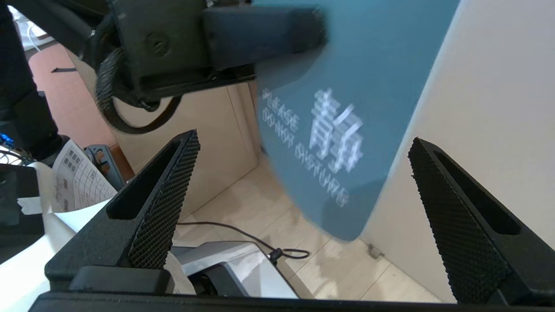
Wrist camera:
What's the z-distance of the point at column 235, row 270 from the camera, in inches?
28.5 in
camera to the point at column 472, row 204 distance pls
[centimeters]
8.1 cm
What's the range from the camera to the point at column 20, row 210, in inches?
7.1 in
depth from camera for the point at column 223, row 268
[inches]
28.7 in
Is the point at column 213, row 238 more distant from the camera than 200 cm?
no
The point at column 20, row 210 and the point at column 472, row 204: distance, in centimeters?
24.5 cm
